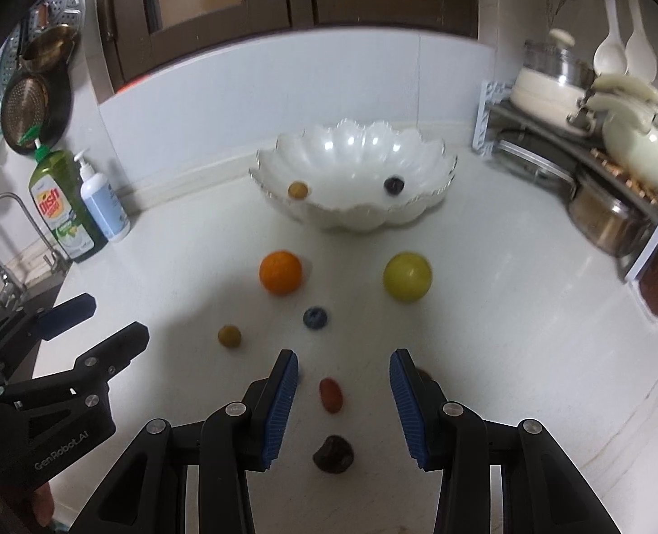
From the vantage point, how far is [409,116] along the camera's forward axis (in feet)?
1.563

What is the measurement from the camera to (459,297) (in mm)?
264

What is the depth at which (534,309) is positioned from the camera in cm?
24.0

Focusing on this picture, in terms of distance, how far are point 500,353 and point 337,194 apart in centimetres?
30.0

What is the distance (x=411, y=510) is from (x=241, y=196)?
1.554 feet

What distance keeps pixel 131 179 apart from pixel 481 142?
70.4 centimetres

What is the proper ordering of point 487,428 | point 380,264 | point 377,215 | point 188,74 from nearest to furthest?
point 487,428 < point 377,215 < point 380,264 < point 188,74

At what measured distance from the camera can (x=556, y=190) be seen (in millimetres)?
401

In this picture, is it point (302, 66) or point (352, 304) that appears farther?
point (302, 66)

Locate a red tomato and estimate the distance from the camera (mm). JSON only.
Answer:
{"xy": [331, 395], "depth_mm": 200}

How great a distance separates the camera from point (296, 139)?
43.8 cm

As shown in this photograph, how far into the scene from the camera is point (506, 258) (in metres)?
0.293

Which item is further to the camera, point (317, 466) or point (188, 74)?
point (188, 74)

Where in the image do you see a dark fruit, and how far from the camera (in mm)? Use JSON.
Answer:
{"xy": [333, 453], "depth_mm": 161}

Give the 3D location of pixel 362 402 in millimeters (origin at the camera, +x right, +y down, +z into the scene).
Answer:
(26, 109, 205)

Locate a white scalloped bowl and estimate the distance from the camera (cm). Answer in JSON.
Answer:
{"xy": [363, 218], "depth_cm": 28.4}

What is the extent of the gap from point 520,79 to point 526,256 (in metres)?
0.329

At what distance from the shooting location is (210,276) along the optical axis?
32.2 centimetres

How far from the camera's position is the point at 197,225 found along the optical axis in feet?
1.315

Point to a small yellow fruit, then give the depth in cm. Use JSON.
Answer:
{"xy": [298, 189], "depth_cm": 38.3}

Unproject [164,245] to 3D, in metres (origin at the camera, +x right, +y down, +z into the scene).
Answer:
(-0.256, -0.036, 0.380)

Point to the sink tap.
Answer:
[35, 217]
